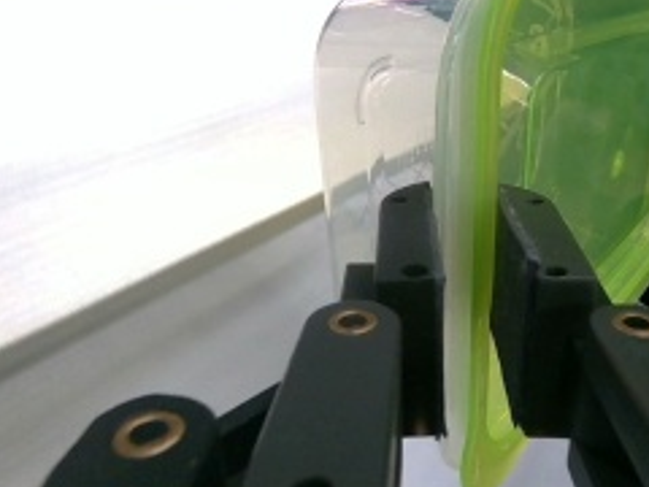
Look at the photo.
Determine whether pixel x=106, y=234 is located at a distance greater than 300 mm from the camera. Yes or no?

Yes.

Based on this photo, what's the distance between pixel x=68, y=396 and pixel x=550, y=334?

324 mm.

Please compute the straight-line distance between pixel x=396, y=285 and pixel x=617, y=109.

142 mm.

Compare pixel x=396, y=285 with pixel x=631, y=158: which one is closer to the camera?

Pixel x=396, y=285.

